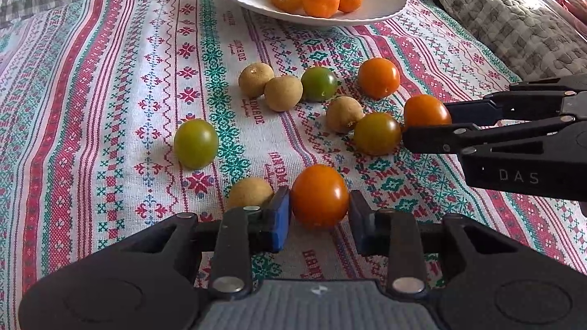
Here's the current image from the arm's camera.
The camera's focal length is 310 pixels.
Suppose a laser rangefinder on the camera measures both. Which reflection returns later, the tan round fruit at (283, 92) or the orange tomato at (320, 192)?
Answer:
the tan round fruit
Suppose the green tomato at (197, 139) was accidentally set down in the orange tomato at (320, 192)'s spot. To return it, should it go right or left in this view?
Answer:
left
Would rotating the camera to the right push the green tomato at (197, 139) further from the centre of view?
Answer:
yes
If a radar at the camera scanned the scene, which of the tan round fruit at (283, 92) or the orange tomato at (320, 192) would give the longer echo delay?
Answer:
the tan round fruit
